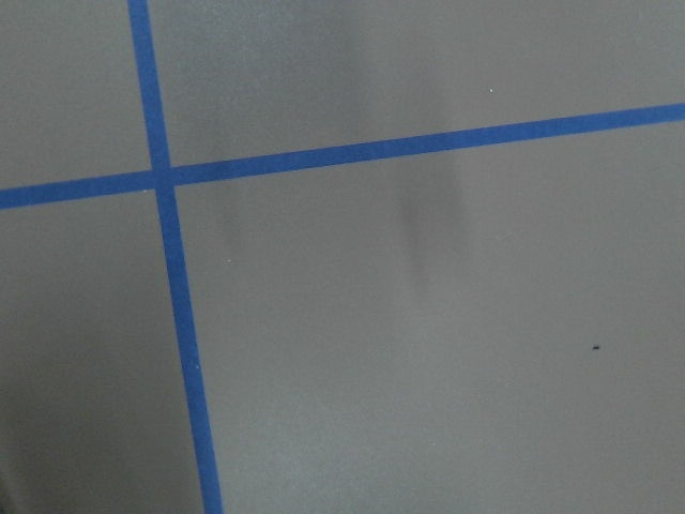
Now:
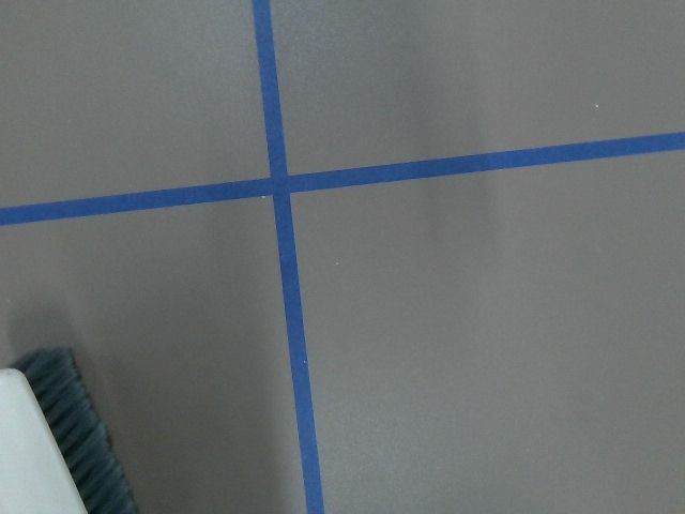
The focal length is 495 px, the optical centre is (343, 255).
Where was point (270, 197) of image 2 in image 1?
[152, 191]
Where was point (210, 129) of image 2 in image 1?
[81, 118]
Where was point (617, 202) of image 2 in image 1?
[513, 188]
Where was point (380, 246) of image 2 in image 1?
[275, 240]
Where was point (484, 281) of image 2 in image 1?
[384, 272]
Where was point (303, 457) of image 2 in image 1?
[201, 468]
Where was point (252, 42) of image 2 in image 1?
[124, 23]
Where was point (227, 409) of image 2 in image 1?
[114, 423]
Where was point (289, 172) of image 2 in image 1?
[173, 164]
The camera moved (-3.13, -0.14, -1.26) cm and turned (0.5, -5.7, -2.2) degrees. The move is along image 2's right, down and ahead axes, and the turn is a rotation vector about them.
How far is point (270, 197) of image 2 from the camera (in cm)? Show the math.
Match in image 1: (152, 191)
Lens distortion: small
With the camera's turn undone = (152, 191) rotated by (-0.5, 5.7, 2.2) degrees = (209, 191)
Shift in x = 209 - 270 = -61 px
Pixels from centre = 209 - 343 = -134 px
Depth = (focal length * move right - pixels from centre * move ahead) / shift = (495 * (-3.13) - (-134) * (-1.26)) / (-61) = (-1549.35 - 168.84) / (-61) = -1718.19 / (-61) = 28.2 cm
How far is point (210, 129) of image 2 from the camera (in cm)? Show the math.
Match in image 1: (81, 118)
Lens distortion: small
With the camera's turn undone = (81, 118) rotated by (-0.5, 5.7, 2.2) degrees = (147, 120)
Shift in x = 147 - 210 = -63 px
Pixels from centre = 147 - 343 = -196 px
Depth = (focal length * move right - pixels from centre * move ahead) / shift = (495 * (-3.13) - (-196) * (-1.26)) / (-63) = (-1549.35 - 246.96) / (-63) = -1796.31 / (-63) = 28.5 cm
